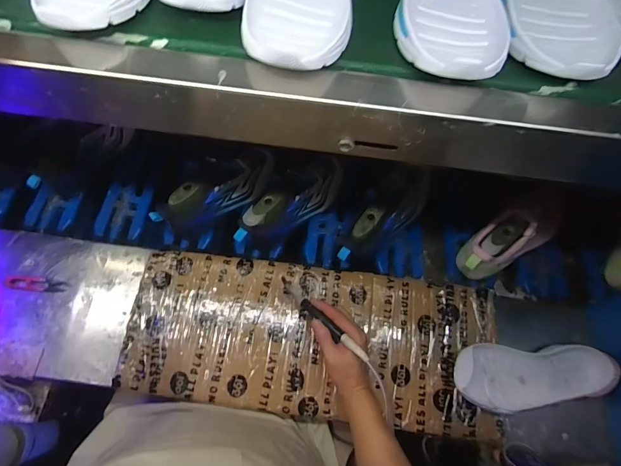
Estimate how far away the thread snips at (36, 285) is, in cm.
62.5
